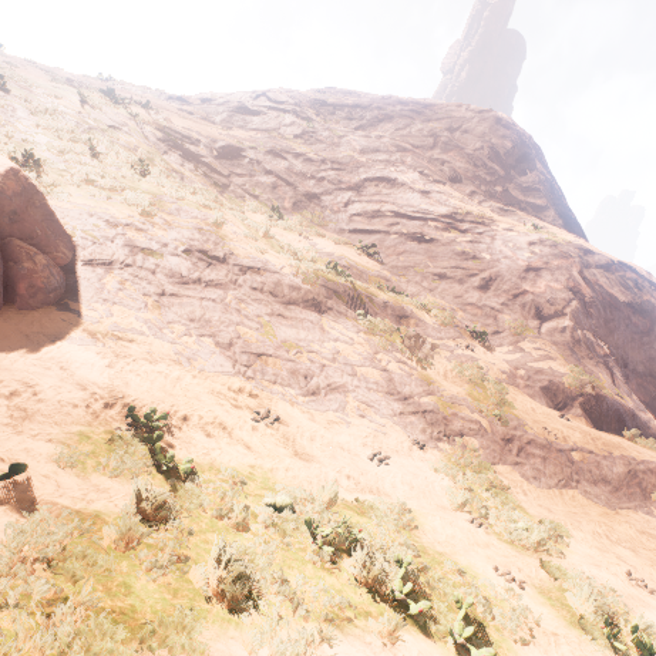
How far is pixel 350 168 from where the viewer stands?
2926 cm

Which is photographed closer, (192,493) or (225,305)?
(192,493)

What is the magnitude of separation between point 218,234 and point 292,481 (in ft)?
31.0

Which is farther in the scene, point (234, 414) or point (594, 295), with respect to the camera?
point (594, 295)

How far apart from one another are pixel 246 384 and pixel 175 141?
17.4 m

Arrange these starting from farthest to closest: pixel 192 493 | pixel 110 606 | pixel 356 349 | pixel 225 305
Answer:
pixel 356 349
pixel 225 305
pixel 192 493
pixel 110 606

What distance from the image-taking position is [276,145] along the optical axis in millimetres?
28898

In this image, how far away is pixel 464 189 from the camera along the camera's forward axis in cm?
3313

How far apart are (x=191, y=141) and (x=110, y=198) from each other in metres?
11.7

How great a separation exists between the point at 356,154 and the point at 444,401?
895 inches

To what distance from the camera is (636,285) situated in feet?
86.5

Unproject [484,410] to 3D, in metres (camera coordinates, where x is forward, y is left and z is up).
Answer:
(13.34, -4.58, -2.46)

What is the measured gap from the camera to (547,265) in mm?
23363

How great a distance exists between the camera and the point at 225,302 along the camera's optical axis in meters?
12.5

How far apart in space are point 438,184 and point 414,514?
88.4 ft

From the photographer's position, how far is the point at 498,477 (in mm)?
11600

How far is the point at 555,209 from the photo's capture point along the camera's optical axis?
38.0 meters

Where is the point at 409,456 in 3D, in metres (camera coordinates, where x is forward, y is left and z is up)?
(10.79, -1.95, -3.12)

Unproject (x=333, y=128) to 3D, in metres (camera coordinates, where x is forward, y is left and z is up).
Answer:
(35.20, -0.36, 14.44)

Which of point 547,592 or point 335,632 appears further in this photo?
point 547,592

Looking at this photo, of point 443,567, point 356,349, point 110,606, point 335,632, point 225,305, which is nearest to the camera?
point 110,606

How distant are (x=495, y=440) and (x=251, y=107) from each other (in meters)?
30.9

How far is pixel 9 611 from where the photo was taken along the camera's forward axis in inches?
133
